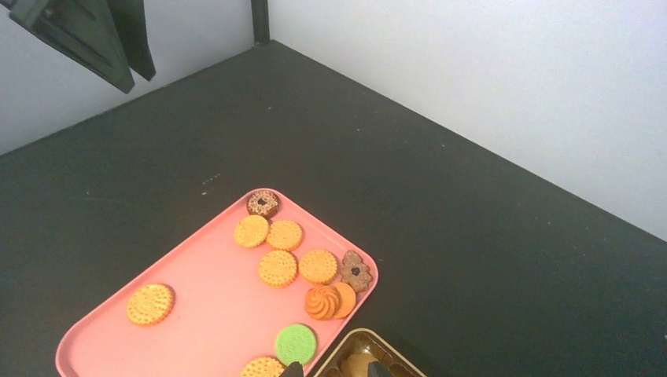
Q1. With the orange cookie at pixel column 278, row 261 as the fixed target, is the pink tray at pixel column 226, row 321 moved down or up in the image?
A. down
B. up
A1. B.

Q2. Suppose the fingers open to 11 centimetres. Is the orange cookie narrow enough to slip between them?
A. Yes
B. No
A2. A.

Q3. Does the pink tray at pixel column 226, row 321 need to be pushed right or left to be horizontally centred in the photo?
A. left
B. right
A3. B.

